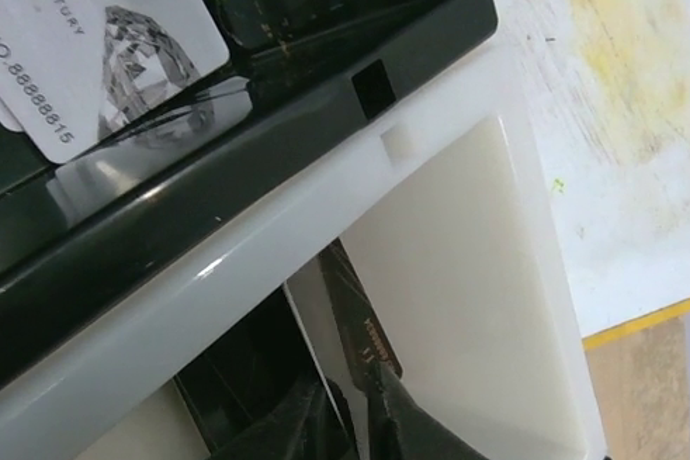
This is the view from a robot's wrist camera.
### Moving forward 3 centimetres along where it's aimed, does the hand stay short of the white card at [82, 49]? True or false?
true

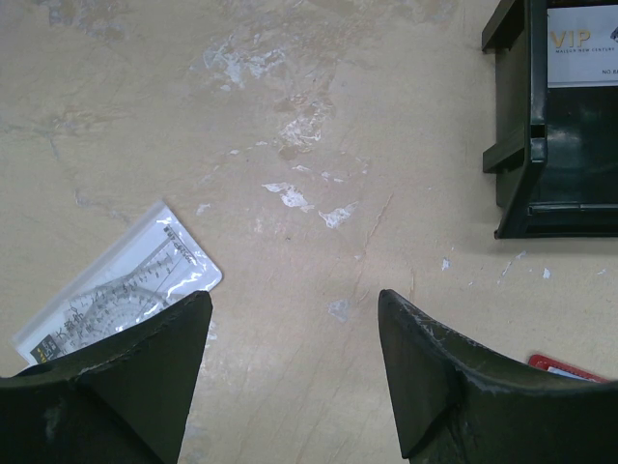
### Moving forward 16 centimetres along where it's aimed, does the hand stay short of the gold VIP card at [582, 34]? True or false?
true

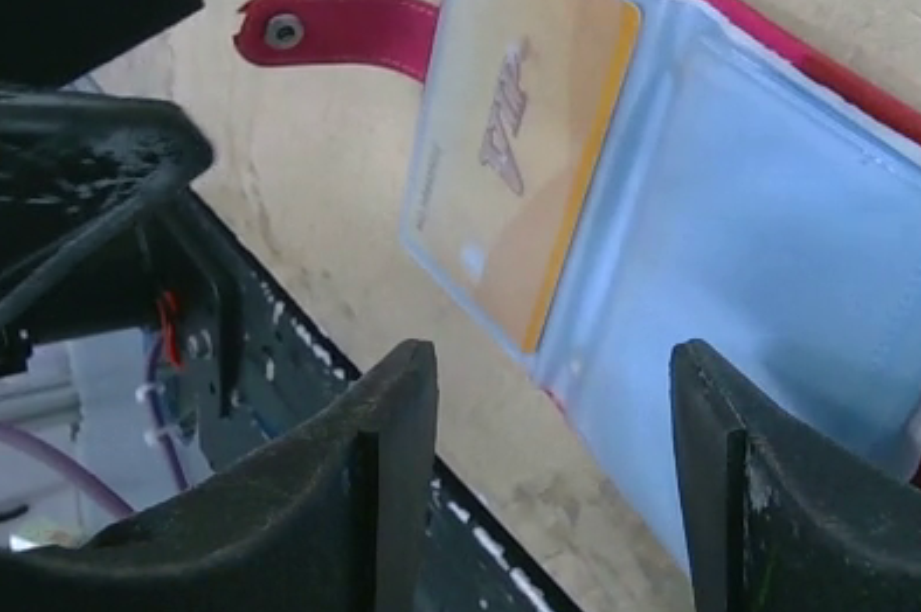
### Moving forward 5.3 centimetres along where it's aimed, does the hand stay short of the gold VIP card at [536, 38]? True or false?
true

